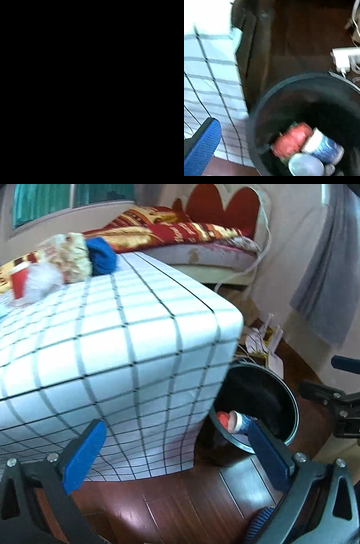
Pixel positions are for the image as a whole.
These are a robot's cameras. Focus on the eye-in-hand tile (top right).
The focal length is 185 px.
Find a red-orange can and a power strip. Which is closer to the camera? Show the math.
Red-orange can: at (292, 140), depth ≈ 40.6 cm
Power strip: at (349, 56), depth ≈ 66.0 cm
Comparison: 40.6 < 66.0
Closer: red-orange can
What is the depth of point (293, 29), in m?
0.80
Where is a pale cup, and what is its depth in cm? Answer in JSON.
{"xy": [306, 168], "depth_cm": 38.8}
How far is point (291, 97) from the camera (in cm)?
39.7
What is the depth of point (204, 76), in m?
0.23
